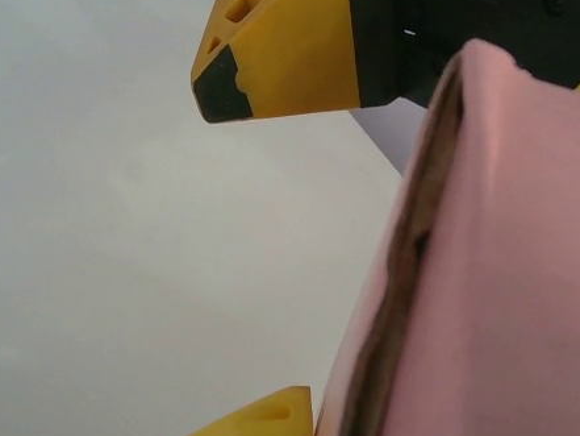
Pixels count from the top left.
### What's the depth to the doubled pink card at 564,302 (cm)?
roughly 5.9 cm

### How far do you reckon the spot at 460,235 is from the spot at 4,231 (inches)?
roughly 11.0 in

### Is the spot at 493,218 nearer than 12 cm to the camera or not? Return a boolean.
true

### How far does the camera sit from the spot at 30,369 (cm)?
roughly 24.8 cm

